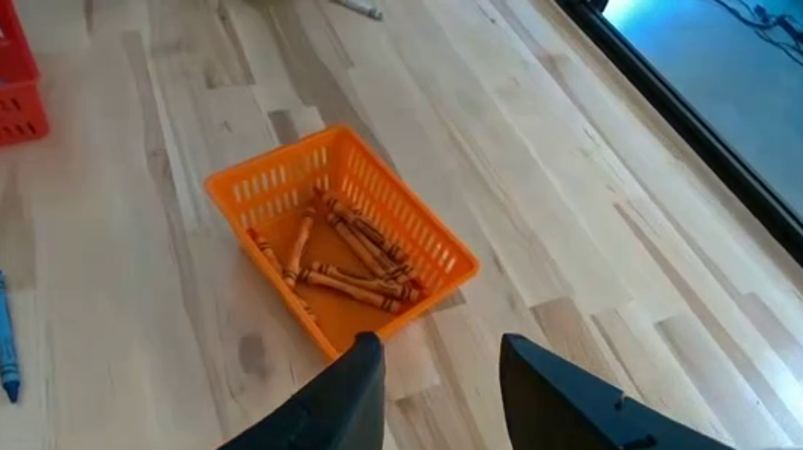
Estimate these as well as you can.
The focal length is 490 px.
<question>Given the gripper's current pointing direction, how far ahead of the fingertips is the orange basket located at column 262, row 190?
A) 837 mm B) 452 mm C) 244 mm</question>
<answer>C)</answer>
<question>Are the gripper fingertips closer than 200 mm to the blue crayon located at column 8, row 361?
A) Yes B) No</question>
<answer>B)</answer>
<question>State the lateral offset of the orange basket located at column 262, row 190 with respect to the gripper tips.
A) 110 mm left B) 110 mm right</question>
<answer>A)</answer>
